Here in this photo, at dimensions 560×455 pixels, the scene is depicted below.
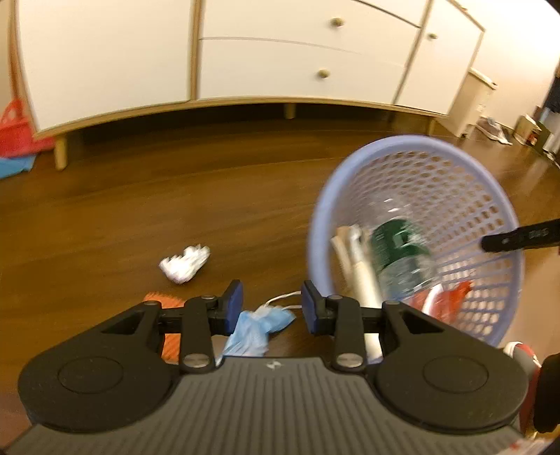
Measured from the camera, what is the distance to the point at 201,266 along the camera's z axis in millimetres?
368

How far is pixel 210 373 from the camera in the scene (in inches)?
2.16

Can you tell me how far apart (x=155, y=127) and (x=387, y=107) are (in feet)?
2.30

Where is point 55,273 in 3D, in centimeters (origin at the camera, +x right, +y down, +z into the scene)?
(-36.4, 8.7, 32.0)

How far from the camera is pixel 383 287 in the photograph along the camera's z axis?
0.23 meters

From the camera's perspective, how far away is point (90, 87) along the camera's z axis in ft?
1.23

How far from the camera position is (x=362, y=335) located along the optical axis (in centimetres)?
7.2

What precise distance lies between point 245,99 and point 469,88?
1163 mm

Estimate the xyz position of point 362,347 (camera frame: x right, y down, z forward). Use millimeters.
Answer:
(25, 36, 65)

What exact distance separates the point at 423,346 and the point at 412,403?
0.076 ft

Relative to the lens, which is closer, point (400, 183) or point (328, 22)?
point (400, 183)

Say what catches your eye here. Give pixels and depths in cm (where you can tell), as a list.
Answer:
- white sideboard [280, 53]: 48.7 cm
- green-labelled plastic bottle [399, 245]: 23.1 cm
- lavender mesh basket [413, 144]
- orange cloth [168, 301]
- blue face mask [259, 329]: 30.4 cm
- crumpled white paper [186, 263]: 35.6 cm

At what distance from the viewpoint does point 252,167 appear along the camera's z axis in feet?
1.89

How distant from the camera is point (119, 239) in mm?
392

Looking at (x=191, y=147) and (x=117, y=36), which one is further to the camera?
(x=191, y=147)

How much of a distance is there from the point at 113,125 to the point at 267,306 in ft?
2.22

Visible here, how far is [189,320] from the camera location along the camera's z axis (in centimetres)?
8.0
